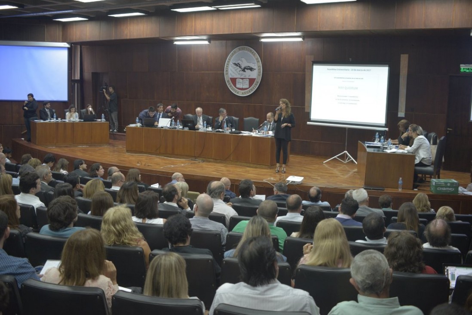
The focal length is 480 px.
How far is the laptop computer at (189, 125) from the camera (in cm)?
1053.1
